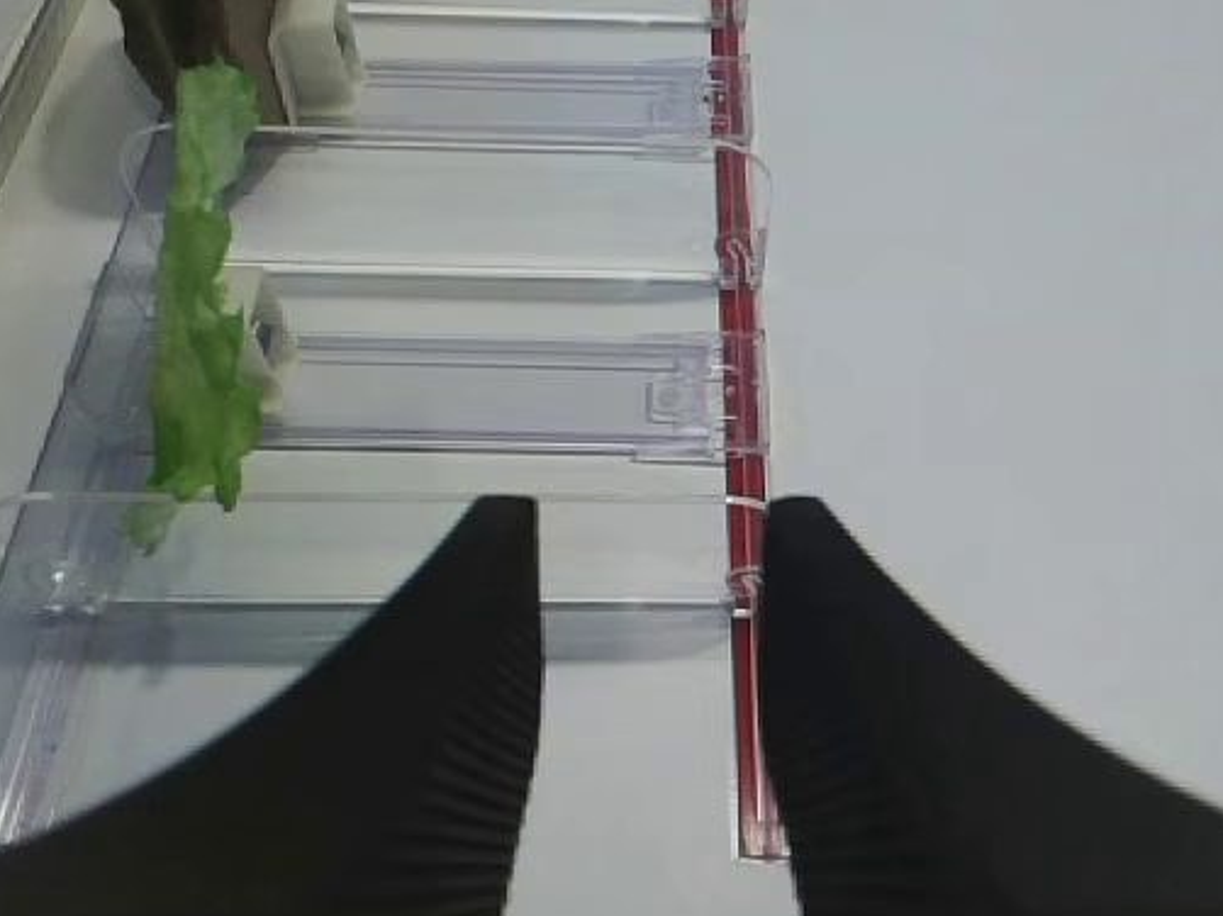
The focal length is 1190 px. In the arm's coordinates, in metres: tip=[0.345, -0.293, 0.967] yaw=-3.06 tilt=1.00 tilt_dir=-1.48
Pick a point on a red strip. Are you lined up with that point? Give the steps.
Red strip: at (727, 252)
Spot straight below the gripper: (658, 881)
Offset right in the picture ~ 0.023 m
Offset up in the picture ~ 0.179 m
Picture right, in the arm's axes = (cos(yaw), sin(yaw)) = (cos(-3.06), sin(-3.06)) = (-0.997, -0.082)
Picture up, in the arm's axes = (-sin(yaw), cos(yaw)) = (0.082, -0.997)
Move = offset right * picture right + offset up * picture up = 0.023 * (-0.997, -0.082) + 0.179 * (0.082, -0.997) = (-0.008, -0.180) m
Target = tip + move = (0.345, -0.293) + (-0.008, -0.180) = (0.337, -0.473) m
Distance to move = sqrt((-0.008)**2 + (-0.180)**2) = 0.180 m
Lined up (within 0.02 m)? 0.180 >= 0.02, so no
